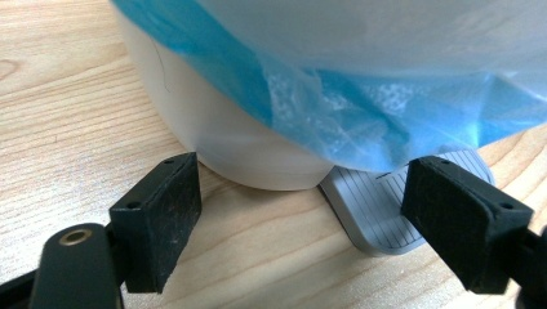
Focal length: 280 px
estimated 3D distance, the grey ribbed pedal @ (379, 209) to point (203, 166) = 0.070 m
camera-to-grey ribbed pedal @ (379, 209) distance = 0.104 m
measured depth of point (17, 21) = 0.137 m
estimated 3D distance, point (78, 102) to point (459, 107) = 0.136 m
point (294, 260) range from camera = 0.099 m
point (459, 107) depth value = 0.054 m
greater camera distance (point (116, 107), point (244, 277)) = Point (116, 107)
